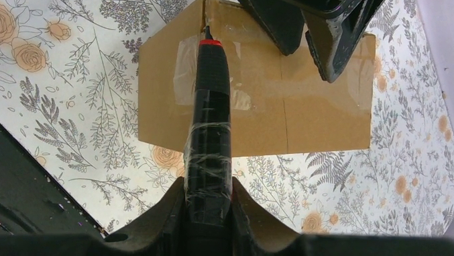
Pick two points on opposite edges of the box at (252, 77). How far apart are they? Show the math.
True span ≈ 24.0 cm
Edge pixels: (138, 71), (372, 84)
Span in the image = √((372 − 138)² + (84 − 71)²) = 234 px
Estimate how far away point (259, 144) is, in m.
0.23
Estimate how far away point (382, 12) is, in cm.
53.2
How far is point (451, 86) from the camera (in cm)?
66.0
